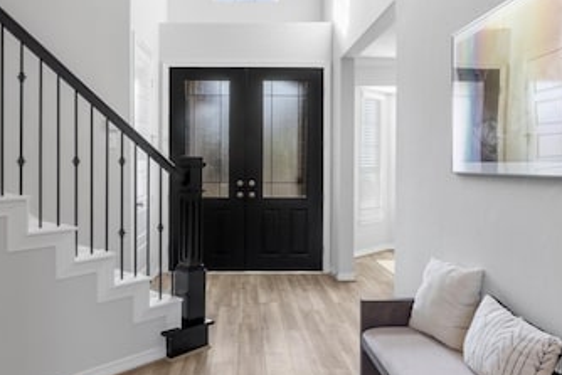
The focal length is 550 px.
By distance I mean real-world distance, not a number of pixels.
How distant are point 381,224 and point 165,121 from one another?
352 centimetres

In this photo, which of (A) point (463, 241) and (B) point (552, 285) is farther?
(A) point (463, 241)

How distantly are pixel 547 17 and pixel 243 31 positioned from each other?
14.9 ft

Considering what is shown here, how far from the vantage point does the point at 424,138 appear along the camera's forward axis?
10.7 ft

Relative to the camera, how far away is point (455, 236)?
2.86 metres

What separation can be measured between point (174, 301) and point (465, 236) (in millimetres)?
1917

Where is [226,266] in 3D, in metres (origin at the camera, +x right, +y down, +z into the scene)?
(-0.63, 0.89, 6.24)

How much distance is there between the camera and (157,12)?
601cm

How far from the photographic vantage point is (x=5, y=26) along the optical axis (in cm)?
278

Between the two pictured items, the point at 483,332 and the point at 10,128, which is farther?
the point at 10,128

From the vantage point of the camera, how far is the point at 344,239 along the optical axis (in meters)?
6.04

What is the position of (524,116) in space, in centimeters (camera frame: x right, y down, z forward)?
(89, -26, 210)

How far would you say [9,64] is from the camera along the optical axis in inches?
150

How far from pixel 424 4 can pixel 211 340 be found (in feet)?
8.61

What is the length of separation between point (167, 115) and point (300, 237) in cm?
204

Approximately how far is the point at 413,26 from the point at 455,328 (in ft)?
5.93

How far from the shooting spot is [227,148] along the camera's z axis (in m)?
6.17

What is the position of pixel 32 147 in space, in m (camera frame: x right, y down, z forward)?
(-1.82, -0.30, 3.90)

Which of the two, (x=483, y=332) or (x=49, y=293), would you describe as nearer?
(x=483, y=332)

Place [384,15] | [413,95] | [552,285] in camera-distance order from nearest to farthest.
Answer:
[552,285] → [413,95] → [384,15]

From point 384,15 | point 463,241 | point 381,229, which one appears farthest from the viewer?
point 381,229

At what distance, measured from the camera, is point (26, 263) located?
9.21 feet

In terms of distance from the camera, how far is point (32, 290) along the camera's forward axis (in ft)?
9.33
